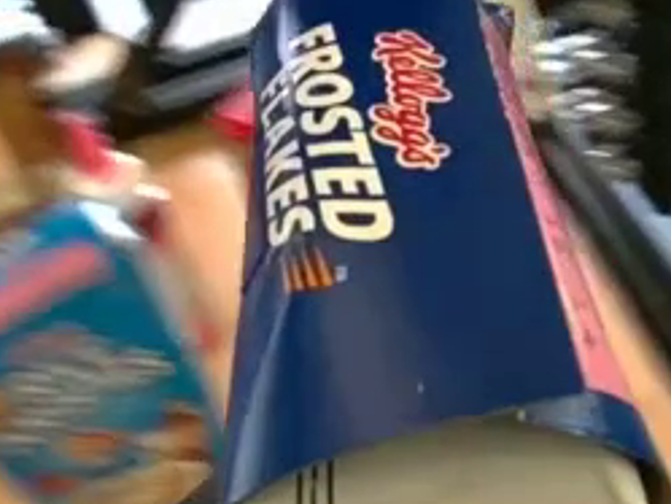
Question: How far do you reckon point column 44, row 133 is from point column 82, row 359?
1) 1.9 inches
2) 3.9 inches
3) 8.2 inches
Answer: 3

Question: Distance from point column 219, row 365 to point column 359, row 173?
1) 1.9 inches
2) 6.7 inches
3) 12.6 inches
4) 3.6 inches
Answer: 3

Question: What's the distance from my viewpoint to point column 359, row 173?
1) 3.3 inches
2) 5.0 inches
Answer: 1

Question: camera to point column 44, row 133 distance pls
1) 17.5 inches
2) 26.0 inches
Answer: 1

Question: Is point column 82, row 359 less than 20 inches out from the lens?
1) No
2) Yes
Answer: 2

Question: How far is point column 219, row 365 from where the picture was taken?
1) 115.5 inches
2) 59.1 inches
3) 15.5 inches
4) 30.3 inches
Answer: 3

